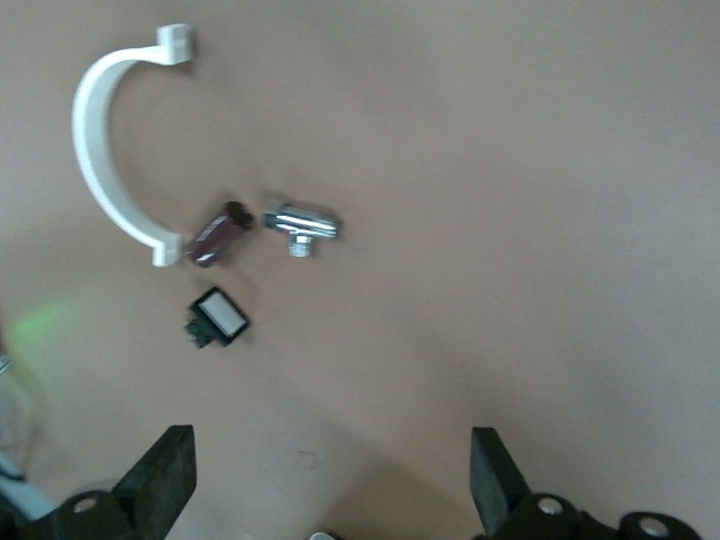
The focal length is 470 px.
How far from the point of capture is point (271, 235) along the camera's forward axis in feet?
1.312

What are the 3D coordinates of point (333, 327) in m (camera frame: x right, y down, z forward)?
(-0.024, 0.052, 0.419)

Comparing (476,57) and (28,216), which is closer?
(476,57)

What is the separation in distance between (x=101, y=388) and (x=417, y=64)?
509 mm

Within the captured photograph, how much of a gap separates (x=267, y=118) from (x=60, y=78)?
19.6cm

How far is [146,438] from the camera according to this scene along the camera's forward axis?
57.0 centimetres

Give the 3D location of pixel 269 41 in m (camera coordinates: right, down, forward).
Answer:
(-0.065, -0.164, 0.336)

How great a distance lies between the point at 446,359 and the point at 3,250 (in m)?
0.490

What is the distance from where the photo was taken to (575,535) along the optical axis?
0.317 feet

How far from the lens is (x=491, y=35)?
11.56 inches

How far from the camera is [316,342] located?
43.2 cm

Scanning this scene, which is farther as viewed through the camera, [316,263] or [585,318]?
[316,263]

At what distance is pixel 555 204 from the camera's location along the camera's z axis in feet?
1.056

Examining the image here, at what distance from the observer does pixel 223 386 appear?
492 millimetres

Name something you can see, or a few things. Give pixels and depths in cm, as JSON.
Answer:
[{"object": "chrome fitting", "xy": [300, 224], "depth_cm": 36.8}, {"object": "white clip", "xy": [104, 151], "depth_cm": 41.3}]

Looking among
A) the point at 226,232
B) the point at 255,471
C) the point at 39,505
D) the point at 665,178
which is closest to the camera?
the point at 665,178

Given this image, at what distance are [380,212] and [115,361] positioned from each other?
1.211ft

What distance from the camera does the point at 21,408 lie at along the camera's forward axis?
627 millimetres
